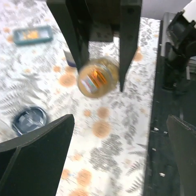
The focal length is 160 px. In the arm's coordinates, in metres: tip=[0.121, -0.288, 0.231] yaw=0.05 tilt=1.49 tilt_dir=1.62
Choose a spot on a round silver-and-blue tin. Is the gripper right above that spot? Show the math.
Round silver-and-blue tin: at (29, 120)
Going straight down, the gripper lands at: (114, 168)
Error right in the picture ≈ -0.195 m
Error up in the picture ≈ 0.093 m
Picture right, in the arm's axes = (cos(yaw), sin(yaw)) = (cos(0.05), sin(0.05)) = (0.999, 0.050)
Picture up, in the arm's axes = (-sin(yaw), cos(yaw)) = (-0.050, 0.999)
Move = error right × picture right + error up × picture up = -0.195 × (0.999, 0.050) + 0.093 × (-0.050, 0.999) = (-0.199, 0.083) m
New position = tip + move = (0.121, -0.288) + (-0.199, 0.083) = (-0.078, -0.205) m
Distance to move = √((-0.199)² + 0.083²) = 0.216 m
Lined up (within 0.02 m)? 0.216 ≥ 0.02, so no
